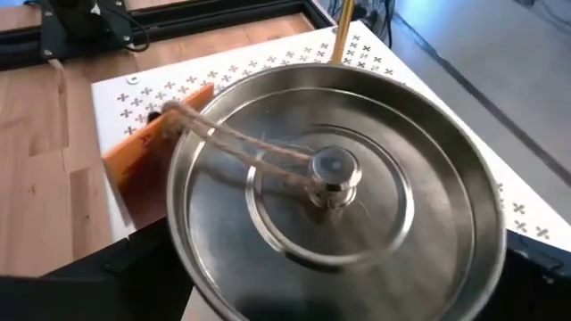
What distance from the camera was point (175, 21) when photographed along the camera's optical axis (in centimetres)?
49.6

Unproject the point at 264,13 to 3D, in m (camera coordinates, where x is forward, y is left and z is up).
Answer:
(0.528, 0.049, 0.269)

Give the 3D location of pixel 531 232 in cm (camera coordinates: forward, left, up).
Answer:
(15.5, -13.1, -3.9)

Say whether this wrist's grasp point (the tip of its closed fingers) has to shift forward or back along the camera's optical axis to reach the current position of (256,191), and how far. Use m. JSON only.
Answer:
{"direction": "back", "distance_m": 0.029}

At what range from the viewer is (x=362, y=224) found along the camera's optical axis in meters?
0.08

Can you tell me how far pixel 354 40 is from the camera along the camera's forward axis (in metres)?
0.25

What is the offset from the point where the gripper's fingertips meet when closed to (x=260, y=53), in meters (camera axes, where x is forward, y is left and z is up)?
(0.121, 0.035, 0.104)

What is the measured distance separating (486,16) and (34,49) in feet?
9.21

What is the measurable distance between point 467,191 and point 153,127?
88mm

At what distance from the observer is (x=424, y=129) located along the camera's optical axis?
0.291 ft

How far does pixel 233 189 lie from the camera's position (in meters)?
0.08

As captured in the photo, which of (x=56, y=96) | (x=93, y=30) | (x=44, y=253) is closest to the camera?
(x=44, y=253)

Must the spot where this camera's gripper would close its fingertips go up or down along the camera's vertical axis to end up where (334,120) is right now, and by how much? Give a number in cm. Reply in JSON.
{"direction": "up", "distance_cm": 3.1}

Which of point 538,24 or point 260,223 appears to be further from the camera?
point 538,24

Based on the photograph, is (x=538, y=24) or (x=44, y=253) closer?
(x=44, y=253)

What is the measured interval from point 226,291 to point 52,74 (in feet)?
1.70

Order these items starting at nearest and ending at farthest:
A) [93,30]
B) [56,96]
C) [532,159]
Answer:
[56,96] < [93,30] < [532,159]

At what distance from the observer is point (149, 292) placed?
0.220 feet

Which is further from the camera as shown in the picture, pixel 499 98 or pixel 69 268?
pixel 499 98

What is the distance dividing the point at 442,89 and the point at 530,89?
57.1 centimetres

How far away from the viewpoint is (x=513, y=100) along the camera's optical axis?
1704 mm

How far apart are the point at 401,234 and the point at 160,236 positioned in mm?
62

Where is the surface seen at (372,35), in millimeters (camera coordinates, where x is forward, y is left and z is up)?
(252, -71, 110)

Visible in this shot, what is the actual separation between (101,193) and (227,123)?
1.018ft

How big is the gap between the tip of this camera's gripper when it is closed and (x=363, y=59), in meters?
0.17

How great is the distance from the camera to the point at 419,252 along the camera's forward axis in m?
0.07

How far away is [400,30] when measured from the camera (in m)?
2.06
